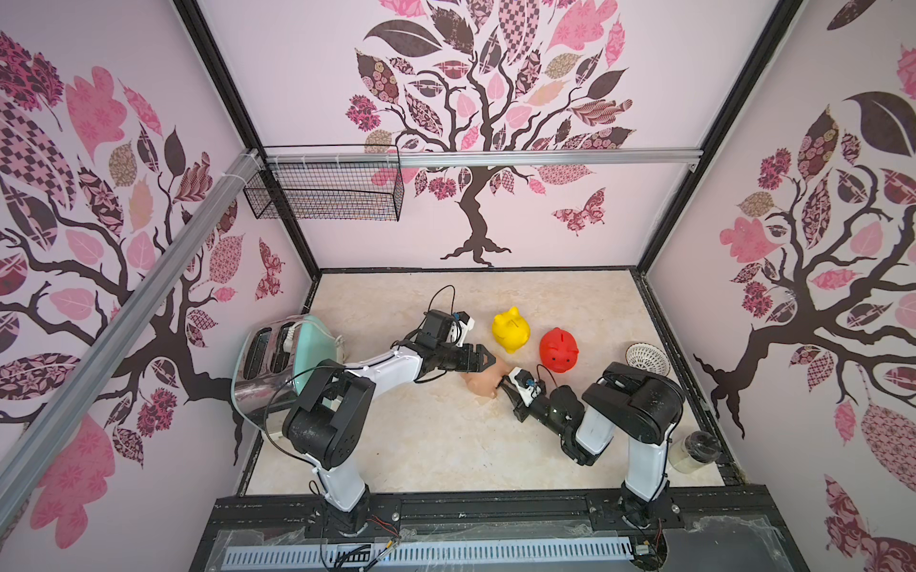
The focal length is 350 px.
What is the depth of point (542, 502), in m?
0.780
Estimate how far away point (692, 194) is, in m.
1.017
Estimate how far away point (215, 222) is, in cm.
73.0
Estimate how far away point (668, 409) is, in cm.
51.3
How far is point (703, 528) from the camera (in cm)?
73.7
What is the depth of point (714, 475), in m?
0.813
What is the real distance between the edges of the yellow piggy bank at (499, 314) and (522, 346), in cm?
10.9
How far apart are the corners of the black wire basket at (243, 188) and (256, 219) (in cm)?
7.9
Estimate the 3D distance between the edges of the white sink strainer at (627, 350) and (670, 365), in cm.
11.2
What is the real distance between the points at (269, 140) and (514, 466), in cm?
104.2
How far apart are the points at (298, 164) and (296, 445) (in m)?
0.744
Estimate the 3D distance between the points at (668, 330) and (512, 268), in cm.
55.6
